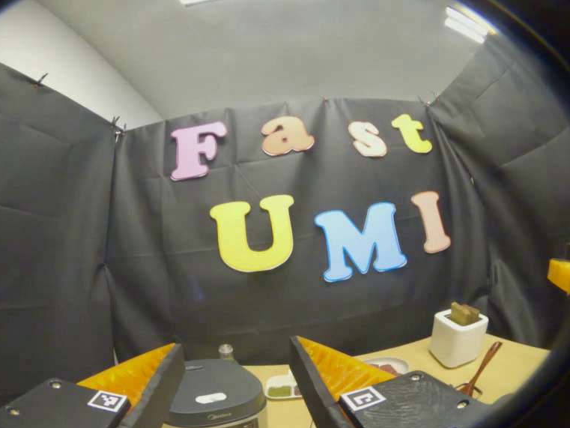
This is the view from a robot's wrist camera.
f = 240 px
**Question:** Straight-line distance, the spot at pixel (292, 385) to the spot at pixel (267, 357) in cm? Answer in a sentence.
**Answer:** Measured in 3D, the distance from the spot at pixel (292, 385) to the spot at pixel (267, 357) is 31.4 cm.

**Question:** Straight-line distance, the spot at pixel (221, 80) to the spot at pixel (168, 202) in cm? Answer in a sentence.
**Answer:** Measured in 3D, the distance from the spot at pixel (221, 80) to the spot at pixel (168, 202) is 228.1 cm.

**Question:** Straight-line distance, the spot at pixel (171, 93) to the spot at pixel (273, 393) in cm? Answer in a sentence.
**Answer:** Measured in 3D, the distance from the spot at pixel (171, 93) to the spot at pixel (273, 393) is 343.9 cm.

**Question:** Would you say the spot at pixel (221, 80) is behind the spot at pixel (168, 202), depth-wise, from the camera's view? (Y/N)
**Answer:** Y.

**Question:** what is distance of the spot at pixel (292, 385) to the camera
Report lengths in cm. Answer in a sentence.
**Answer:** The spot at pixel (292, 385) appears at a camera distance of 54.9 cm.

